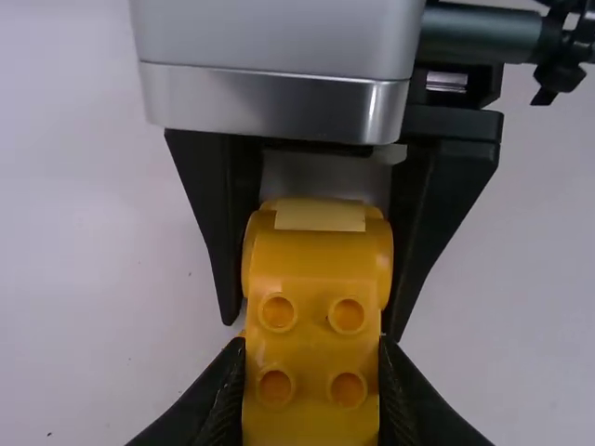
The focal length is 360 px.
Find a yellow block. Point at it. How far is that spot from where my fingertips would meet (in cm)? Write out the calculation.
Where the fingertips would meet: pixel (307, 358), depth ~ 9.5 cm
Yellow block: pixel (317, 283), depth ~ 8.9 cm
Ahead = object depth - fingertip depth = 8.9 - 9.5 = -0.6 cm
Right of the fingertips ~ 0.2 cm
Down from the fingertips ~ -2.0 cm
Total distance = sqrt(ahead**2 + right**2 + down**2) = sqrt((-0.6)**2 + 0.2**2 + (-2.0)**2) = 2.1 cm
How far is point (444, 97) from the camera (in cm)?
11.2
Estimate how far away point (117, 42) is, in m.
0.20
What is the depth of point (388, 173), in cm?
17.3
